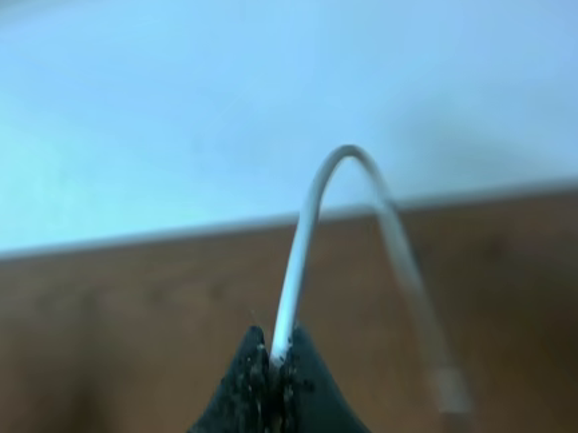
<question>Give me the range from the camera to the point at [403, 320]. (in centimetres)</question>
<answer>Depth: 46.9 cm.</answer>
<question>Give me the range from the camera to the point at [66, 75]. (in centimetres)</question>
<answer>Depth: 44.6 cm.</answer>
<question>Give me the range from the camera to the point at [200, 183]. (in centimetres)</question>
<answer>Depth: 55.9 cm.</answer>
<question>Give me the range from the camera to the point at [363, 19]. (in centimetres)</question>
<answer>Depth: 38.4 cm.</answer>
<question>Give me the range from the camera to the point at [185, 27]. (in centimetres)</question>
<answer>Depth: 39.9 cm.</answer>
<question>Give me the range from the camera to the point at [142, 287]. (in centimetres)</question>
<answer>Depth: 58.9 cm.</answer>
